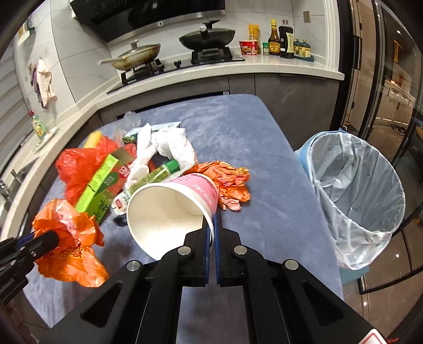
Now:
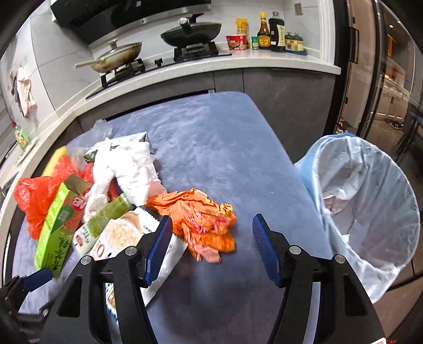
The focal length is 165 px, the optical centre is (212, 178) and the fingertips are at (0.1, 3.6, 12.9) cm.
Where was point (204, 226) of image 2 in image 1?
[228, 181]
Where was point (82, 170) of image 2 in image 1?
[124, 147]
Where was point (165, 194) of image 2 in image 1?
[198, 165]
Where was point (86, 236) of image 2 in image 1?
[126, 200]
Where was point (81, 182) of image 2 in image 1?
[126, 155]
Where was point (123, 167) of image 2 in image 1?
[173, 140]
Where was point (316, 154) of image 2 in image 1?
[311, 143]
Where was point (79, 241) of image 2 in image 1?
[118, 205]
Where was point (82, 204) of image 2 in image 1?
[126, 173]
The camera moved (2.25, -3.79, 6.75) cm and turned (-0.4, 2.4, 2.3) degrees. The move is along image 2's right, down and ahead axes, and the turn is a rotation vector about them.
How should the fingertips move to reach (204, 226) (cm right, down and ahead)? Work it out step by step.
In image 1: (228, 181)
Lens distortion: small
With the camera's turn undone = (228, 181) rotated by (0.4, -2.4, -2.3) degrees = (221, 179)
Parallax in y = 179 − 226 = -47 px
Pixels from centre = 179 − 178 = 1 px
Depth = (focal length × move down − pixels from centre × move ahead) ÷ parallax = (165 × (-3.79) − 1 × 6.75) ÷ (-47) = (-625.35 − 6.75) ÷ (-47) = -632.1 ÷ (-47) = 13.4 cm
Right of the camera ≈ -0.7 cm
Down from the camera ≈ 4.1 cm
From the fingertips = (right, down, depth) − fingertips = (-0.7, 4.1, 13.4) − (0.1, 3.6, 12.9) = (-0.8, 0.5, 0.5) cm
Between the fingers? yes
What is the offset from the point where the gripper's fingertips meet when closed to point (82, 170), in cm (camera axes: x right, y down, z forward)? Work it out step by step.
In image 1: (124, 147)
Lens distortion: too large to triangulate
Estimated depth ≈ 19.5 cm
Right of the camera ≈ -20.1 cm
Down from the camera ≈ -1.3 cm
From the fingertips = (right, down, depth) − fingertips = (-20.1, -1.3, 19.5) − (0.1, 3.6, 12.9) = (-20.2, -4.9, 6.6) cm
Between the fingers? no
